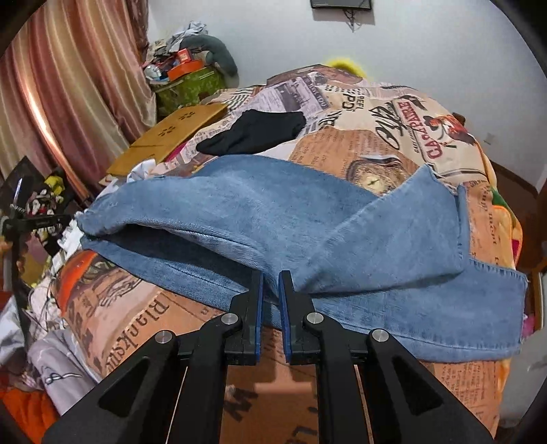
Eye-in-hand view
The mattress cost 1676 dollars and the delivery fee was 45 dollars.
how far is the black folded garment seen at [256, 133] from the printed bedspread seen at [393, 123] in real life

~13.3 in

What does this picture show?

A black two-fingered gripper is over a bed with a patterned cover and blue denim clothing spread across it, in a cluttered bedroom.

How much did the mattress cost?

1676 dollars

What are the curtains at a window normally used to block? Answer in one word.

Light

Estimate how far from the lens the blue jeans seen at [308, 225] is.

~6.9 in

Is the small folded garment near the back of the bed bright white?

No, the small folded garment near the back of the bed is black.

